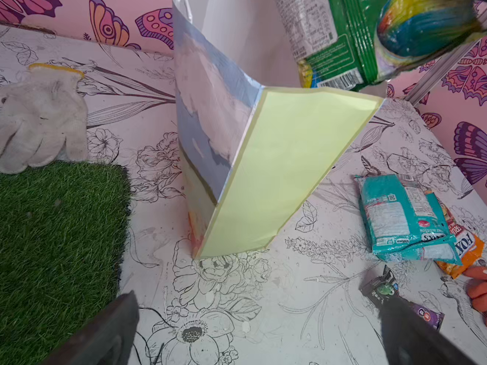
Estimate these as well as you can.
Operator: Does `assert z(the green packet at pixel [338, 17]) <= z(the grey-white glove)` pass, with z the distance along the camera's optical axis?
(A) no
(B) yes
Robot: (B)
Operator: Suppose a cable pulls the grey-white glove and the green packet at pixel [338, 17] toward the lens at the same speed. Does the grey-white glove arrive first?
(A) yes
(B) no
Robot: (B)
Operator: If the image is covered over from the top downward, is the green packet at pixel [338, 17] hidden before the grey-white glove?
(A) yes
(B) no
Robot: (A)
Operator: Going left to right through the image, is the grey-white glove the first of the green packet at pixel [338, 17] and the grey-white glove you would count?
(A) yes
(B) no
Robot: (A)
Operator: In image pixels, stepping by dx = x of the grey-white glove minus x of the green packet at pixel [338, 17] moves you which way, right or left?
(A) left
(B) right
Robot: (A)
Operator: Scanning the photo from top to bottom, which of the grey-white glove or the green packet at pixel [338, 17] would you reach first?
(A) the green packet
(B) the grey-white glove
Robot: (A)
